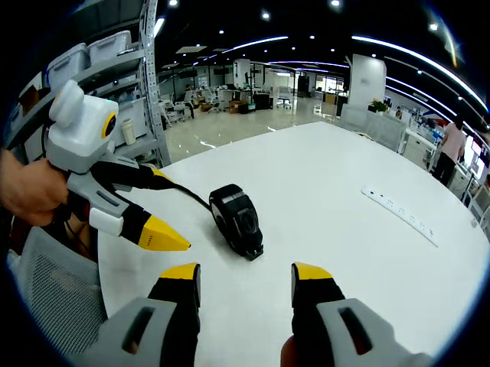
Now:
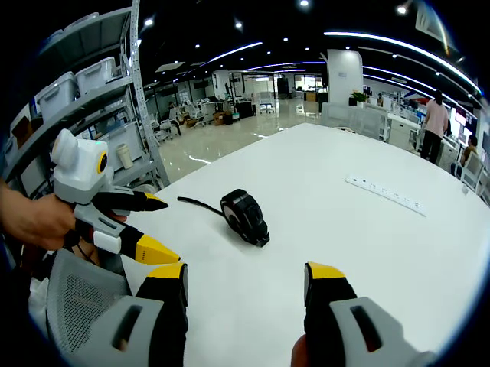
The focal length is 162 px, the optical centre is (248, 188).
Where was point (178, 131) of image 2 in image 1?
[191, 114]
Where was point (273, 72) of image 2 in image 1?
[295, 68]
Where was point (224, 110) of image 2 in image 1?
[241, 99]
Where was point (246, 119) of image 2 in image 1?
[262, 111]
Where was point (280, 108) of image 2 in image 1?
[298, 105]
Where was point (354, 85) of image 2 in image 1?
[375, 93]
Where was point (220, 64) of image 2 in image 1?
[242, 53]
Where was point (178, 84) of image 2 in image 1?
[198, 68]
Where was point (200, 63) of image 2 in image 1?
[223, 49]
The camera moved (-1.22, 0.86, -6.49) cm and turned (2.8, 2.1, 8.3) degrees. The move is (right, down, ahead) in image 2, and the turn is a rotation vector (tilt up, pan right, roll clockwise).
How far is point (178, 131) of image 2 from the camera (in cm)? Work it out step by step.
In image 1: (191, 114)
Lens distortion: too large to triangulate
Estimated depth ≈ 403.0 cm
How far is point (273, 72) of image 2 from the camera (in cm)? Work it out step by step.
In image 1: (295, 68)
Lens distortion: too large to triangulate
Estimated depth ≈ 496.6 cm
